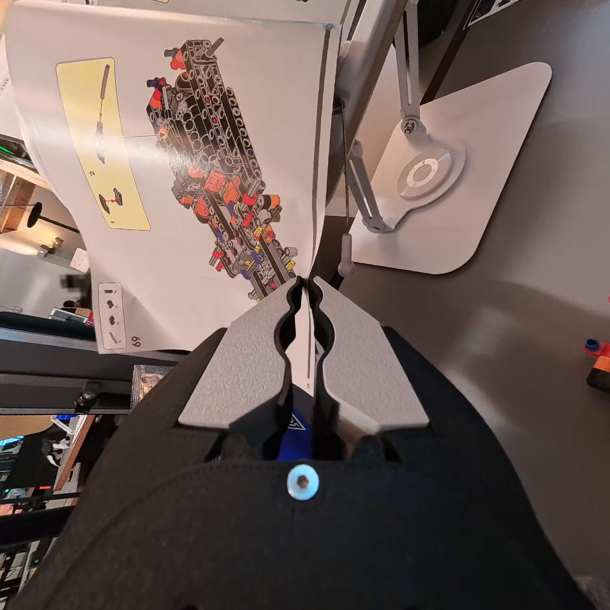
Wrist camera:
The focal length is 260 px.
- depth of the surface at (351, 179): 22.9 cm.
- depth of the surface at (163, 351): 47.4 cm.
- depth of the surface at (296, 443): 24.5 cm.
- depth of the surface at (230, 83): 12.5 cm.
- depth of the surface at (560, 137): 21.5 cm.
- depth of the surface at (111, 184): 15.7 cm.
